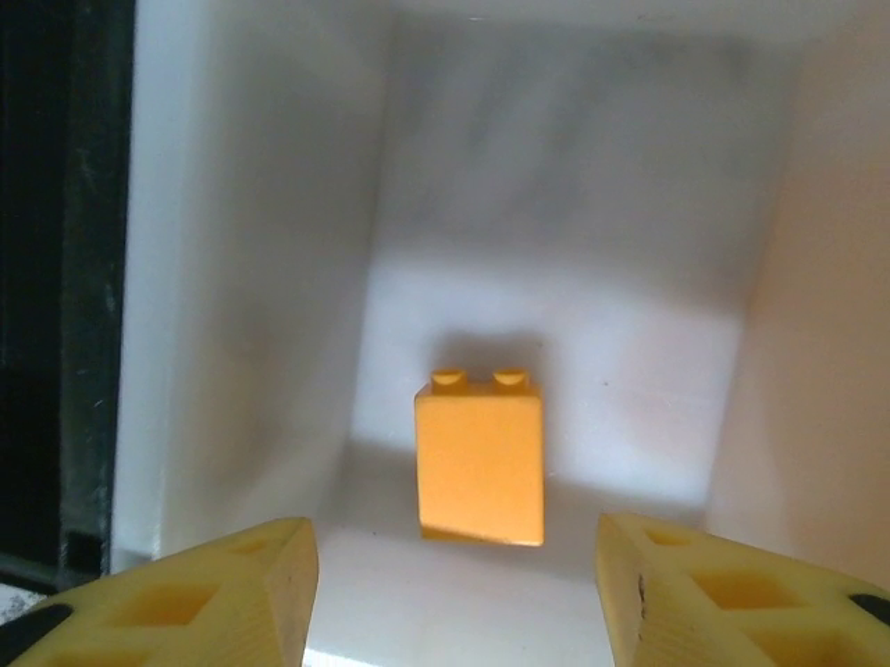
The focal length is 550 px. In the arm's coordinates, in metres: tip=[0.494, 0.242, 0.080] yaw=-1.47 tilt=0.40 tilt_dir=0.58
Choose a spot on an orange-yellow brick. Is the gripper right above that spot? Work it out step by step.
Orange-yellow brick: at (480, 466)
Going straight down, the gripper lands at: (486, 464)
Offset right in the picture ~ -0.001 m
Offset up in the picture ~ -0.001 m
Picture right, in the arm's axes = (cos(yaw), sin(yaw)) = (cos(-1.47), sin(-1.47)) = (0.101, -0.995)
Picture up, in the arm's axes = (-sin(yaw), cos(yaw)) = (0.995, 0.101)
Move = offset right * picture right + offset up * picture up = -0.001 * (0.101, -0.995) + (-0.001) * (0.995, 0.101) = (-0.001, 0.001) m
New position = tip + move = (0.494, 0.242) + (-0.001, 0.001) = (0.493, 0.243) m
Distance to move = sqrt((-0.001)**2 + 0.001**2) = 0.001 m
Lined up (within 0.02 m)? 0.001 < 0.02, so yes
